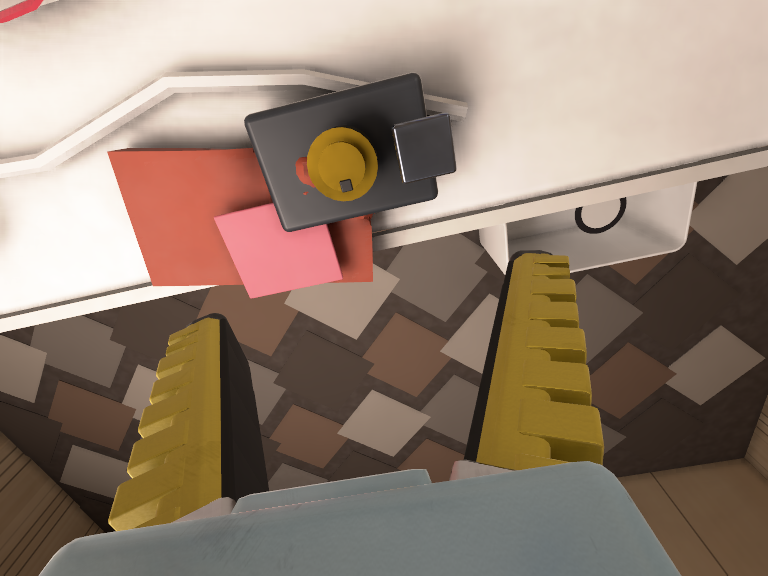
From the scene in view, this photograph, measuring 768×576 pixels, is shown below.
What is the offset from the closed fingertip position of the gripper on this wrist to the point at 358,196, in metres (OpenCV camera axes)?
(-0.012, -0.075, 0.111)

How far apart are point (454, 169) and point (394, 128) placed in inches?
1.79

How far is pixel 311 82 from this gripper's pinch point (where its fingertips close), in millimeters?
219

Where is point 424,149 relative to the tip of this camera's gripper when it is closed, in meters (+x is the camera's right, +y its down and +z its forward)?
(0.031, -0.096, 0.081)

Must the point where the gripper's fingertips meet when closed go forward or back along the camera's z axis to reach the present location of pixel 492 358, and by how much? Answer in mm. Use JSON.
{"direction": "back", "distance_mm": 56}

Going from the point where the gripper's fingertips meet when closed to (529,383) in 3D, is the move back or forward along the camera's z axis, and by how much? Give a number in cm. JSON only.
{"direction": "back", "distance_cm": 6.8}

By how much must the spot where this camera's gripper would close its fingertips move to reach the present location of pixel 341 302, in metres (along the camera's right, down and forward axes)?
(-0.146, 0.041, 1.128)

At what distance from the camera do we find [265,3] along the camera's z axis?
26.2 centimetres

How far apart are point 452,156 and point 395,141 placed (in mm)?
37

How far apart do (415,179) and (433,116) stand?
0.038m

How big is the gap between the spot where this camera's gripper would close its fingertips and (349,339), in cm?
122.8

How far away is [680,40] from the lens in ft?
0.912

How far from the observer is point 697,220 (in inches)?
45.49

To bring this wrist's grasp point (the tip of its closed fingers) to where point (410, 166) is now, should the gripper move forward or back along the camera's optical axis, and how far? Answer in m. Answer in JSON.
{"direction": "forward", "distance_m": 0.085}

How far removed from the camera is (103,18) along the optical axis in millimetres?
264

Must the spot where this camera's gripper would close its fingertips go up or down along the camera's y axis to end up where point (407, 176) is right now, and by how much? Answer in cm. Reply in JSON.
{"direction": "up", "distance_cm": 8.2}

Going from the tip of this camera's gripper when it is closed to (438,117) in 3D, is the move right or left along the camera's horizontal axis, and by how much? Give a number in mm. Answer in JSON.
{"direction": "right", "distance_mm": 38}

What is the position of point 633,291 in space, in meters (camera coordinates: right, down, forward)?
(0.897, 0.013, 1.278)

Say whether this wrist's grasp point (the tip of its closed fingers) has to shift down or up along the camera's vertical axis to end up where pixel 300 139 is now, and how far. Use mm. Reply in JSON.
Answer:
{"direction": "up", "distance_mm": 118}

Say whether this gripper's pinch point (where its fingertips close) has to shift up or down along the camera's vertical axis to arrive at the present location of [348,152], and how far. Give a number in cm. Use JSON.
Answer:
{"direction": "up", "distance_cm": 9.9}
